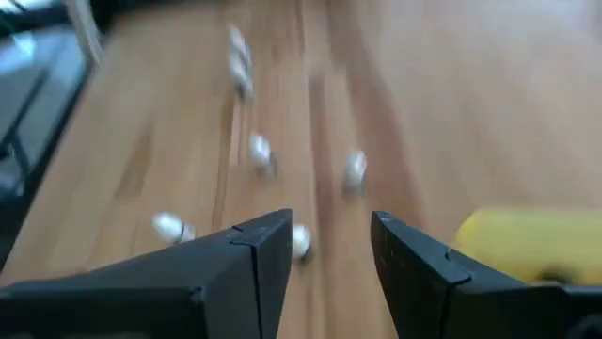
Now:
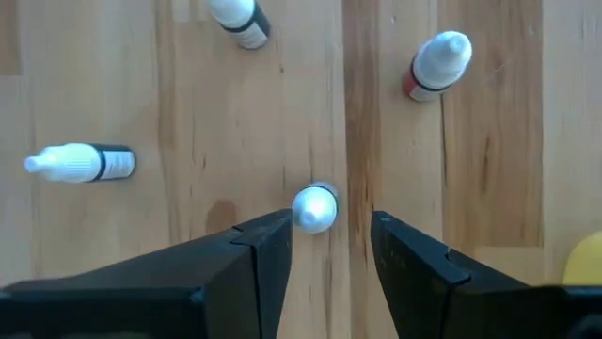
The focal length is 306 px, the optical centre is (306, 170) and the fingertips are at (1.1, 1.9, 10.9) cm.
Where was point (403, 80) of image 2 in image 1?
[341, 189]
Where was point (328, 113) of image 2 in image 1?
[307, 207]
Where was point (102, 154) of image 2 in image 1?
[183, 225]
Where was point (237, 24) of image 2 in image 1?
[261, 166]
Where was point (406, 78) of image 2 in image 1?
[343, 188]
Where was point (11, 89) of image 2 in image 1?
[133, 201]
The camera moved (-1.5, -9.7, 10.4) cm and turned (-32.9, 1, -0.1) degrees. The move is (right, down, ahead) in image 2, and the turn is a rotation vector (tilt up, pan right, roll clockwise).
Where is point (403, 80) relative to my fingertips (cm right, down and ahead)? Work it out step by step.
In image 1: (341, 189)
Lens distortion: small
Without the rotation = (341, 189) rotated by (32.9, -1, 0.1) degrees = (340, -2)
Parallax in y = -2 - 80 = -82 px
Pixels from centre = -2 - 170 = -172 px
Depth = (focal length * move down - pixels from centre * move ahead) / parallax = (306 * (-9.7) - (-172) * 10.4) / (-82) = (-2968.2 - (-1788.8)) / (-82) = -1179.4 / (-82) = 14.4 cm
Right of the camera = (x - centre x) * depth / focal length = (403 - 306) * 14.4 / 306 = 4.6 cm
Down from the camera = (y - centre y) * depth / focal length = (80 - 170) * 14.4 / 306 = -4.2 cm
From the fingertips = (right, down, depth) - fingertips = (4.6, -4.2, 14.4) - (1.1, 1.9, 10.9) = (3.5, -6.1, 3.5) cm
Between the fingers? no
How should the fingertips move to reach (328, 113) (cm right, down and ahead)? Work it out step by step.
In image 1: (307, 207)
Lens distortion: small
Without the rotation = (307, 207) rotated by (32.9, -1, 0.1) degrees = (301, 21)
Parallax in y = 21 - 113 = -92 px
Pixels from centre = 21 - 170 = -149 px
Depth = (focal length * move down - pixels from centre * move ahead) / parallax = (306 * (-9.7) - (-149) * 10.4) / (-92) = (-2968.2 - (-1549.6)) / (-92) = -1418.6 / (-92) = 15.4 cm
Right of the camera = (x - centre x) * depth / focal length = (328 - 306) * 15.4 / 306 = 1.1 cm
Down from the camera = (y - centre y) * depth / focal length = (113 - 170) * 15.4 / 306 = -2.9 cm
From the fingertips = (right, down, depth) - fingertips = (1.1, -2.9, 15.4) - (1.1, 1.9, 10.9) = (0.0, -4.8, 4.5) cm
Between the fingers? no
